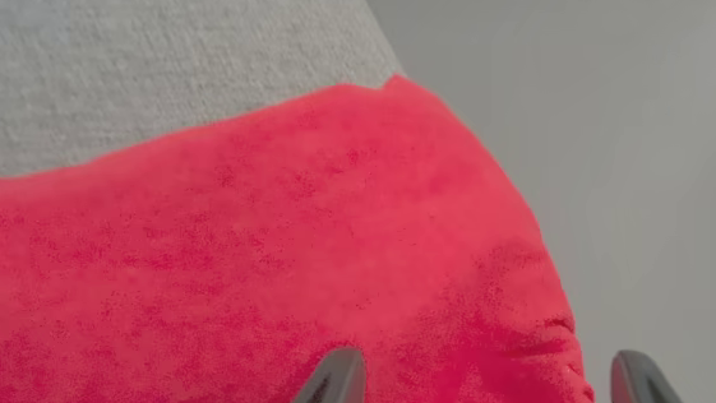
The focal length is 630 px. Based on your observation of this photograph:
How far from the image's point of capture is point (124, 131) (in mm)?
197

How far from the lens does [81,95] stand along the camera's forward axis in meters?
0.203

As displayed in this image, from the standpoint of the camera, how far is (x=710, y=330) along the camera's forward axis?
0.495 meters

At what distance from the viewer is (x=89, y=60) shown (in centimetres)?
21.1

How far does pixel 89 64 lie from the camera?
0.688 feet

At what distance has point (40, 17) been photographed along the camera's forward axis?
0.715 feet

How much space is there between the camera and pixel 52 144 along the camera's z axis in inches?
7.54

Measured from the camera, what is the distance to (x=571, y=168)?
576 mm

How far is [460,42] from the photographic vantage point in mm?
635
